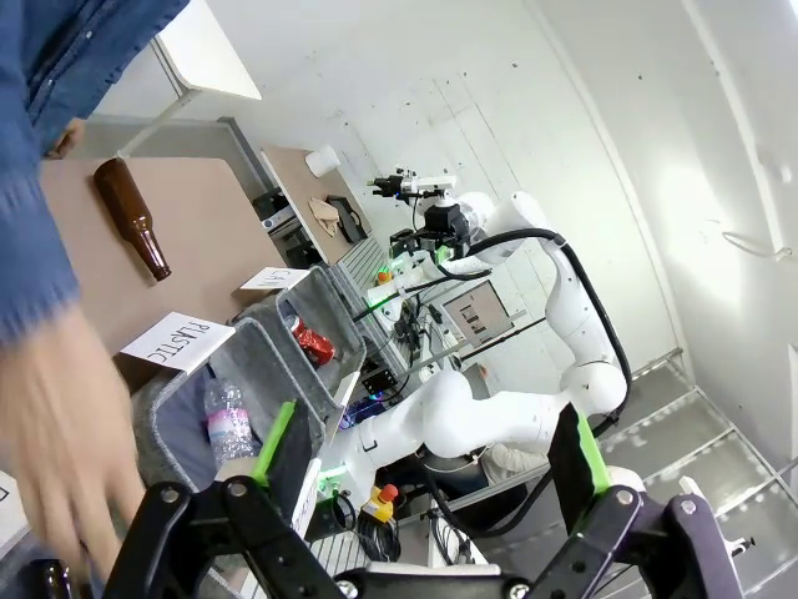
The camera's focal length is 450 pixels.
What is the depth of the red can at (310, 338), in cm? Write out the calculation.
Actual span ~ 11.5 cm
Edge pixels: (296, 316), (327, 362)
Span in pixels = sqrt((327 - 296)**2 + (362 - 316)**2) = 55 px
Distance = focal length * actual span / span in pixels = 450 * 11.5 / 55 = 94.1 cm
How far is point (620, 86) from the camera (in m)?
2.424
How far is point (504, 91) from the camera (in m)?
2.975
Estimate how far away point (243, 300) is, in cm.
81.7
